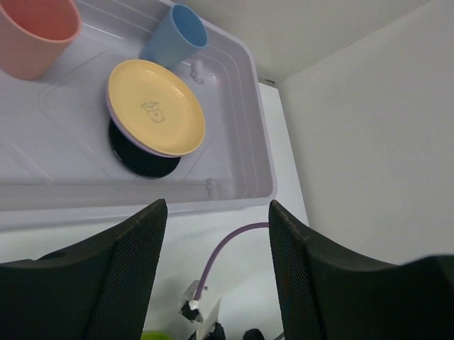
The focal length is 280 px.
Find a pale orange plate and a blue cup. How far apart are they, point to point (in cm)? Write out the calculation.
Pale orange plate: pixel (154, 108), depth ≈ 52.5 cm
Blue cup: pixel (180, 35), depth ≈ 47.7 cm
Offset across the image ≈ 12.7 cm
Depth offset = 52.5 − 47.7 = 4.8 cm
Total distance = √(offset across the image² + depth offset²) = √(12.7² + 4.8²) = 13.6 cm
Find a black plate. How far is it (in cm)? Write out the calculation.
Position in the image: (145, 164)
Edge pixels: (109, 139), (170, 172)
Size in the image = √((170 − 109)² + (172 − 139)²) = 69 px
True size ≈ 12.4 cm
Depth = focal length × true size / size in the image = 280 × 12.4 / 69 = 50.3 cm
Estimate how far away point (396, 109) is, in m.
0.733
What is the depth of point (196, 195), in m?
0.587
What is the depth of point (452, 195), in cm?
65.8
